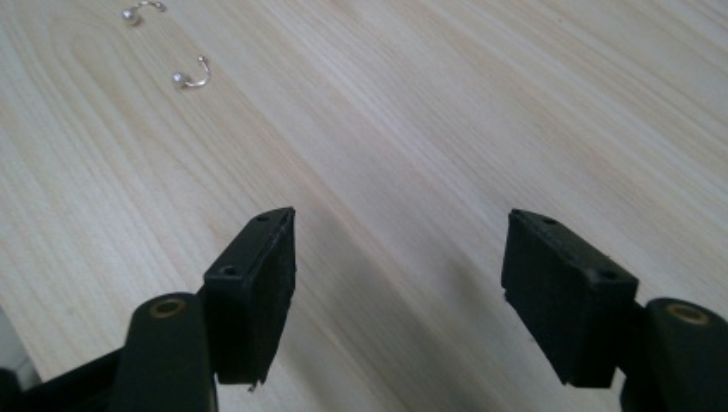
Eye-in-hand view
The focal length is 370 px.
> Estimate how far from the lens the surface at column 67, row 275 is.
12.4 cm
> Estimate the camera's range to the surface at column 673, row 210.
12.7 cm
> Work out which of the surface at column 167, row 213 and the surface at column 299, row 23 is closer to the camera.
the surface at column 167, row 213
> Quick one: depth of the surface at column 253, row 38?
14.9 cm
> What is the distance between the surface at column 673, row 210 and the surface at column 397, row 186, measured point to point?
9.5 cm
